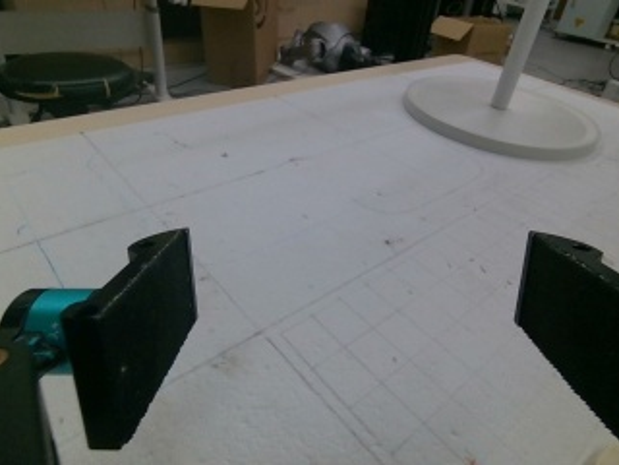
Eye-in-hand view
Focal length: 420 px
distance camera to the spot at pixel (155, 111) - 397 mm
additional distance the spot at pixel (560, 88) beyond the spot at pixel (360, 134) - 198 mm
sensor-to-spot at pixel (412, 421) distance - 171 mm
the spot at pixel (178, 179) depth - 305 mm
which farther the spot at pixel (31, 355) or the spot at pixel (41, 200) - The spot at pixel (41, 200)
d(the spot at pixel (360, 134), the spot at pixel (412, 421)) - 283 mm
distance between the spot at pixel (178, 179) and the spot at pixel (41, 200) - 87 mm
